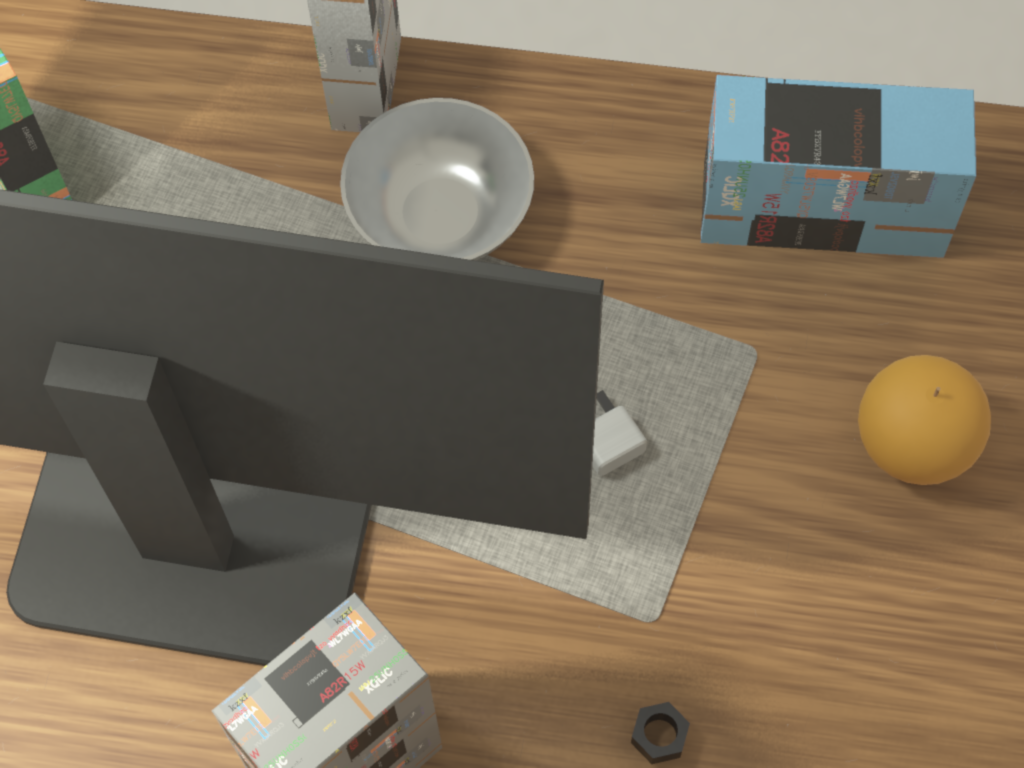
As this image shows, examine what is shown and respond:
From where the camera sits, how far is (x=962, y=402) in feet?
3.952

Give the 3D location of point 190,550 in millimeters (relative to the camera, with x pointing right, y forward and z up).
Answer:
(-202, 1203, -105)

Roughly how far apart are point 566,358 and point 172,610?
16.62 inches

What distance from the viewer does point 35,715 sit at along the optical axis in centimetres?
120.6

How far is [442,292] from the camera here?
0.873 metres

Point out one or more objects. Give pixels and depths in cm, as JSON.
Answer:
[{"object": "box", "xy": [837, 165], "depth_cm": 123.5}, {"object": "bowl", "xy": [437, 179], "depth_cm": 135.8}]

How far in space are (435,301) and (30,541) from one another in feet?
1.559

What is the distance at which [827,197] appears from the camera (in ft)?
4.166

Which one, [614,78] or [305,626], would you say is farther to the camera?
[614,78]

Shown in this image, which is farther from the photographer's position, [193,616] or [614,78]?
[614,78]

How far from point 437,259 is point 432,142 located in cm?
51.3

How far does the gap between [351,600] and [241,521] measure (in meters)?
0.207

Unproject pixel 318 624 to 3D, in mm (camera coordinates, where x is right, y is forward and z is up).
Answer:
(-107, 1055, -133)

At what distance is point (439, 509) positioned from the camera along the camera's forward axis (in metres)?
1.134

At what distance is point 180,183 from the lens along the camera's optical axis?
1.364 metres

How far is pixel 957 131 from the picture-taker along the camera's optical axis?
48.98 inches

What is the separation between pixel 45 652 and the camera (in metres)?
1.223

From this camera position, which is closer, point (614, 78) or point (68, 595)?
point (68, 595)
